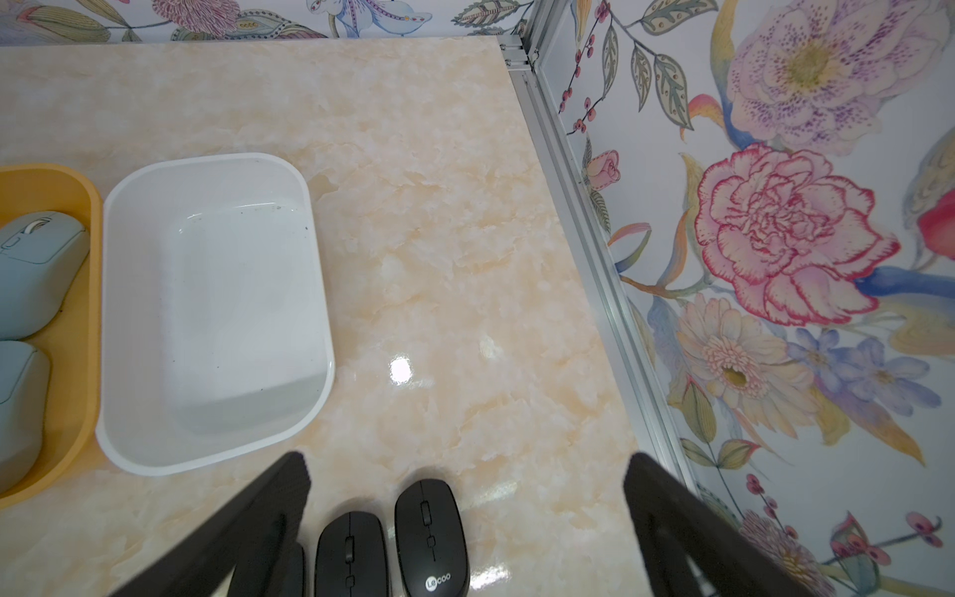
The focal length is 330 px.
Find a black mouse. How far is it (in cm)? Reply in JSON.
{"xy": [429, 533], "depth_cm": 28.5}
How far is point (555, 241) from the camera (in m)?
0.428
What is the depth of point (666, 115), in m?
0.371
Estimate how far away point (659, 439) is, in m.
0.402
